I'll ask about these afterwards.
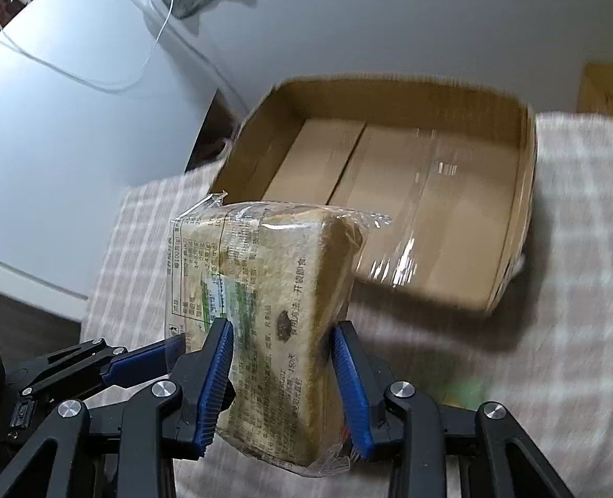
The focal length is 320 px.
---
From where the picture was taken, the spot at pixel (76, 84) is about 16.2 inches away.
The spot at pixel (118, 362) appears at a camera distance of 5.3 inches.
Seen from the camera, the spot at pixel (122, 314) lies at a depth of 15.1 inches.
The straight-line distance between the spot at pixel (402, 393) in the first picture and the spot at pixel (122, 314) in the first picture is 16.5 inches.
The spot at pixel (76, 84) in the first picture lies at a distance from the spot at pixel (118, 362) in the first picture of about 21.8 inches.
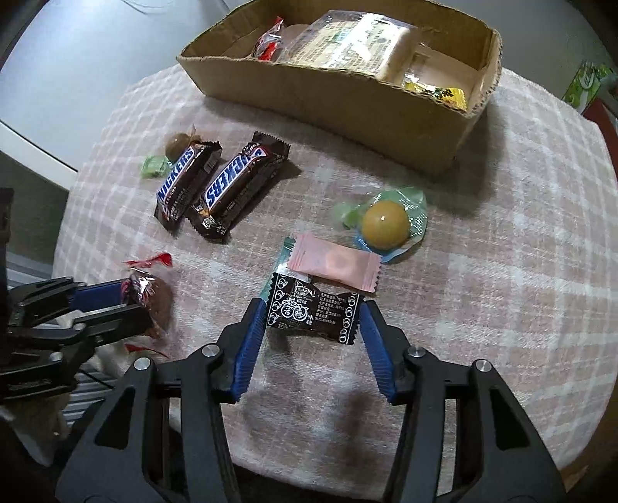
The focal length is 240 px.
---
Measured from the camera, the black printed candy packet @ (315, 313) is 4.7 inches away.
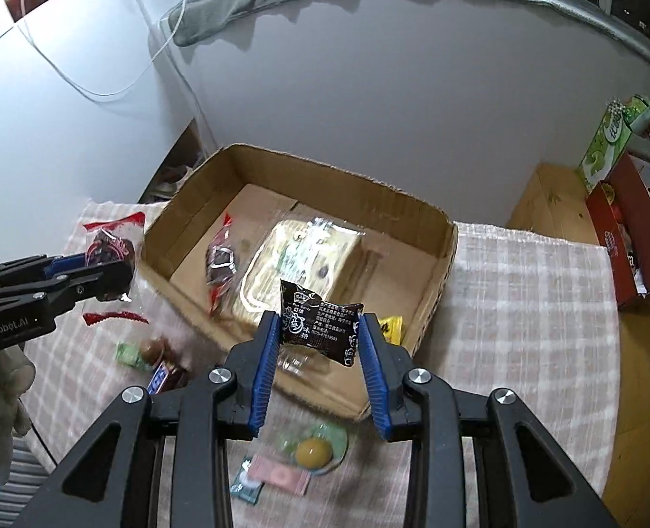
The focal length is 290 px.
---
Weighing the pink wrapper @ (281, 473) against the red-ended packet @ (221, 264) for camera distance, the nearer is the pink wrapper.
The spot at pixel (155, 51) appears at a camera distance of 19.1 inches.
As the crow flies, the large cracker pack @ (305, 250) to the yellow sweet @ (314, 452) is 6.5 inches.
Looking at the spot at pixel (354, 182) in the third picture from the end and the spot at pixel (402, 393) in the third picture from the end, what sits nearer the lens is the spot at pixel (402, 393) in the third picture from the end.
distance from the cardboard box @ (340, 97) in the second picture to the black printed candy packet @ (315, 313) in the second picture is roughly 4.6 inches
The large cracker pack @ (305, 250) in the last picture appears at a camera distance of 9.7 inches.
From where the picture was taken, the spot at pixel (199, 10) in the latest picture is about 16.1 inches away.
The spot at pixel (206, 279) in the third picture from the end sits 5.3 inches from the camera.
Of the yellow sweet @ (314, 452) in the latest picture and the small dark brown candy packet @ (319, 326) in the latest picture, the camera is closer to the small dark brown candy packet.
